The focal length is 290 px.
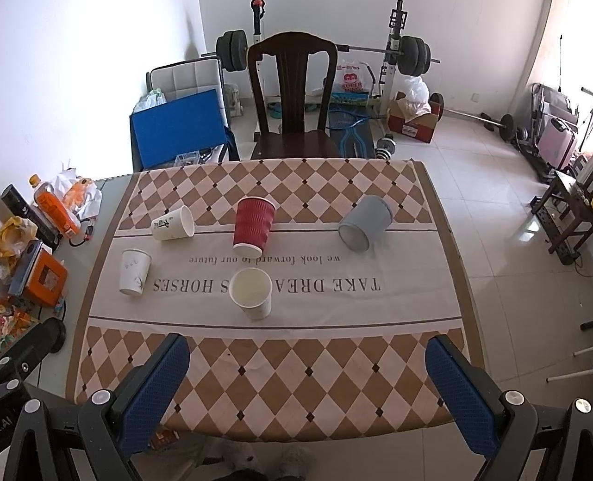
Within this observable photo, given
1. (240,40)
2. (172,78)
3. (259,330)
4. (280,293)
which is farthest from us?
(240,40)

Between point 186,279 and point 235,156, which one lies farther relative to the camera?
point 235,156

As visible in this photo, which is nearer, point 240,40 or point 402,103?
point 240,40

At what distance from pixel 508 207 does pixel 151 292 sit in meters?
2.191

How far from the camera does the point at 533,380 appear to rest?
0.955 metres

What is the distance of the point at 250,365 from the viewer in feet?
1.563

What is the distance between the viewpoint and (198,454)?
615 millimetres

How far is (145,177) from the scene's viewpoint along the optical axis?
787mm

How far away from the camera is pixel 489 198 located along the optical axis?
1.707m

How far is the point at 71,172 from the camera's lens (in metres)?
0.707

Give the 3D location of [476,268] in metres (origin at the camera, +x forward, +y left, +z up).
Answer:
(1.372, -1.006, -0.149)

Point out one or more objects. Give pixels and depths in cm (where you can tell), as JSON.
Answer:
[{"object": "white paper cup", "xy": [254, 292], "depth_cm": 48.7}, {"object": "red ribbed cup", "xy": [253, 227], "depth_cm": 57.5}, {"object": "orange box", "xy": [43, 277]}, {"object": "dark wooden chair", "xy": [292, 97], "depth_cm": 129.1}, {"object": "grey-blue mug", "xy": [365, 222], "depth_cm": 56.3}, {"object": "checked tablecloth", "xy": [308, 375], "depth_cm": 46.4}]

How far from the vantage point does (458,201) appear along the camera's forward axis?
1.673m

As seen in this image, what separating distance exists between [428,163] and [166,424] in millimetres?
2139

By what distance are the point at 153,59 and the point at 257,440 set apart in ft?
5.758

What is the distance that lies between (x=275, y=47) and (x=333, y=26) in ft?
3.646

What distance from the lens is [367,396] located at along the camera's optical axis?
43.6cm

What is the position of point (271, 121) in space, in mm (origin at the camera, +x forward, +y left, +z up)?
(2251, 210, 1001)
